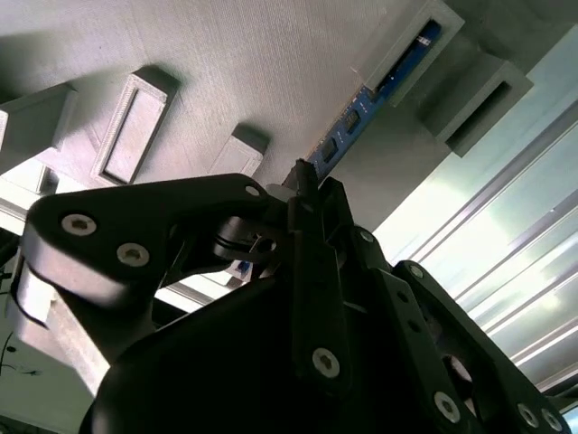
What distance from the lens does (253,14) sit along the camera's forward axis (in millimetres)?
141

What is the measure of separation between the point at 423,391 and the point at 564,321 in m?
0.224

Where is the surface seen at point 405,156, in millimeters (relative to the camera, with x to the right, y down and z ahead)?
(56, -27, 170)

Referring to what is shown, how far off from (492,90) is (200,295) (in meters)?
0.198

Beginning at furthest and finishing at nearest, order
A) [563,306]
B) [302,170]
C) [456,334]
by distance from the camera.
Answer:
[563,306], [302,170], [456,334]

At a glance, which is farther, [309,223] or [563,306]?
[563,306]

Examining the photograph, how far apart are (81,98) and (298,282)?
14.3 cm

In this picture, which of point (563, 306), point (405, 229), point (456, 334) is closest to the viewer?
point (456, 334)

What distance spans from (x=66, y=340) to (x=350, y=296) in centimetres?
7.0

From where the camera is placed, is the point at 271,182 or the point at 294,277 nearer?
the point at 294,277

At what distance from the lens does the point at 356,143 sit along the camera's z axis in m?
0.168

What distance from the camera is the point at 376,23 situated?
140mm

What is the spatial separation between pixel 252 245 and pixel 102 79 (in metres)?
0.109

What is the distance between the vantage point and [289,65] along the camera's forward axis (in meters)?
0.150

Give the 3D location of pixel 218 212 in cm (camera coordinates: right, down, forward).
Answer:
(-2.0, -0.1, 10.2)

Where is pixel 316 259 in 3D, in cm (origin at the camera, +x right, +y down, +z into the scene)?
(0.8, 1.2, 9.5)

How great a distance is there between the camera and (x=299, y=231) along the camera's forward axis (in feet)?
0.342

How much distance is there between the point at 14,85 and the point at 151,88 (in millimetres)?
70

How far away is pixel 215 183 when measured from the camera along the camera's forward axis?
0.363 ft

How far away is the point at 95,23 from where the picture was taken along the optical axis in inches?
5.71

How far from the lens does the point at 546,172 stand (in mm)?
176

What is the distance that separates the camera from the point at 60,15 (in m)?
0.144

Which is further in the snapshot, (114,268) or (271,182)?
(271,182)
